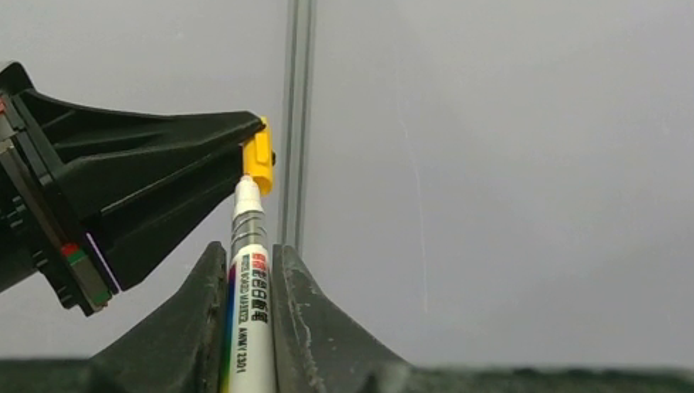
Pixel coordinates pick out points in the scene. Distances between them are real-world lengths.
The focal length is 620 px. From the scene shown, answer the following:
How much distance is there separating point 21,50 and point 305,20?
41.1 cm

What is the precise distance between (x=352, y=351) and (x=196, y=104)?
2.513ft

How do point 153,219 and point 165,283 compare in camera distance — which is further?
point 165,283

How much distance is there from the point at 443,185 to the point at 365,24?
9.69 inches

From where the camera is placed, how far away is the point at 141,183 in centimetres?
21.9

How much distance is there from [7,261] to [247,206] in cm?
11.1

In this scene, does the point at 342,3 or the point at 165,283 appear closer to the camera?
the point at 165,283

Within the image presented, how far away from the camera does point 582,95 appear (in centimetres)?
70.6

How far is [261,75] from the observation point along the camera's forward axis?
87.5 centimetres

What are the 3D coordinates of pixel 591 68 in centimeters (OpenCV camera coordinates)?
(25.8, -13.7, 69.8)

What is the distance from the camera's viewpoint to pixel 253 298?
0.409 feet

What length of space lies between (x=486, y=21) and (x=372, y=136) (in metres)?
0.211

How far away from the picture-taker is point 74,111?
0.253 metres

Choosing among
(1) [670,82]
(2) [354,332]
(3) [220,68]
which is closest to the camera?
(2) [354,332]

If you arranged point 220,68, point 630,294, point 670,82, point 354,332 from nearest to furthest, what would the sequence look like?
point 354,332 < point 670,82 < point 630,294 < point 220,68

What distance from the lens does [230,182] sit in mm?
245

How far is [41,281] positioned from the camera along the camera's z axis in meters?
0.646

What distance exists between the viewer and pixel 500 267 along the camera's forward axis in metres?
0.779

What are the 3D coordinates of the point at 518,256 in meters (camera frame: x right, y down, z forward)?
(0.200, 0.071, 0.766)

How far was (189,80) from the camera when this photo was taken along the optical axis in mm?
797

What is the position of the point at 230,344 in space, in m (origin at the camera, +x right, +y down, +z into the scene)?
(-0.022, 0.028, 0.114)

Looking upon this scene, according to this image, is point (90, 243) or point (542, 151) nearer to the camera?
point (90, 243)

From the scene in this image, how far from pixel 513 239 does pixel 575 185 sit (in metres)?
0.096
